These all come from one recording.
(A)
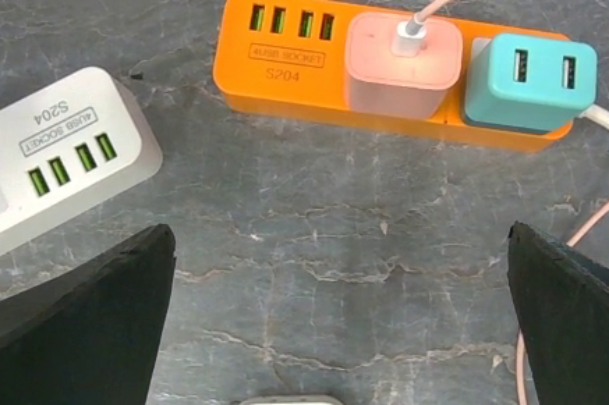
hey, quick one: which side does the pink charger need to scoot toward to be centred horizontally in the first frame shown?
left
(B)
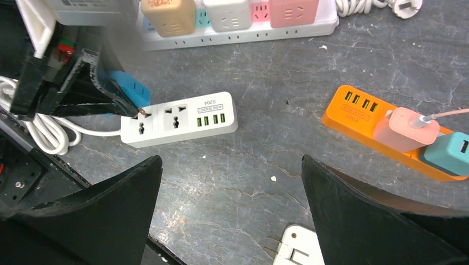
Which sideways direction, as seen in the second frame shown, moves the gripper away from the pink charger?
left
